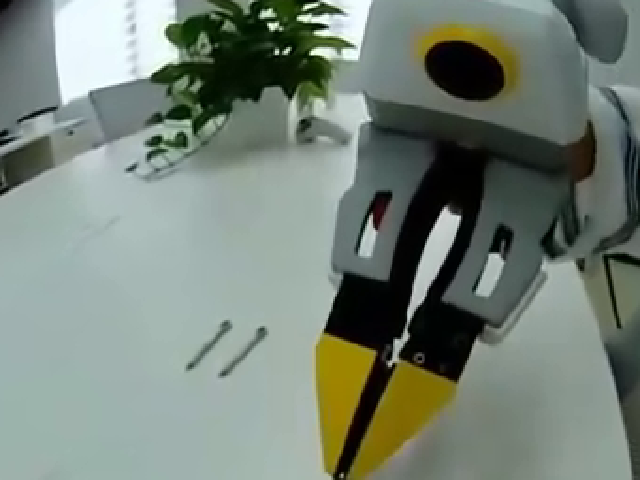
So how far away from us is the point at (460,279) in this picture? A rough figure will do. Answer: 12 cm
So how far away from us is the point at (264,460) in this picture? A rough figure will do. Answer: 18 cm
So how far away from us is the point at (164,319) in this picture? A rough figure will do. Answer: 30 cm
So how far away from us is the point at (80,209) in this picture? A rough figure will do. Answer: 57 cm
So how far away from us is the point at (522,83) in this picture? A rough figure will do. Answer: 10 cm
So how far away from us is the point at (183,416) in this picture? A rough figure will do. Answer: 21 cm
